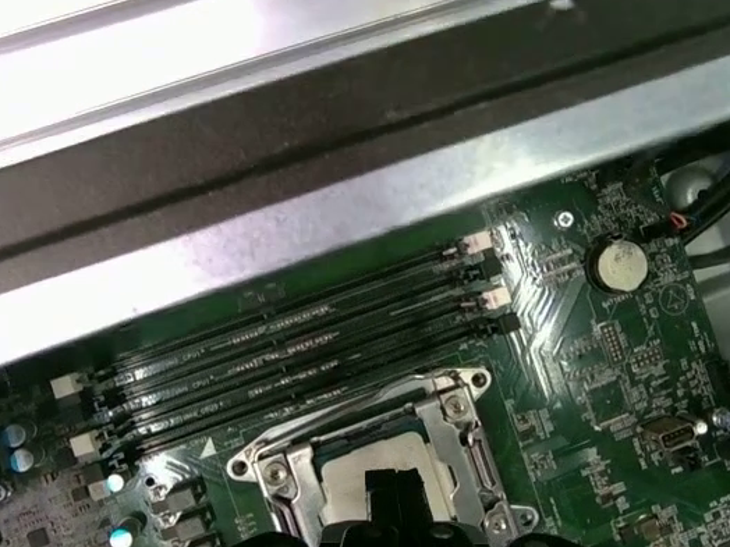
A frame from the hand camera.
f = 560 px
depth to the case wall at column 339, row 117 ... 5.6 cm.
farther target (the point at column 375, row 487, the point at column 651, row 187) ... The point at column 651, row 187.
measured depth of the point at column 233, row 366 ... 20.0 cm.
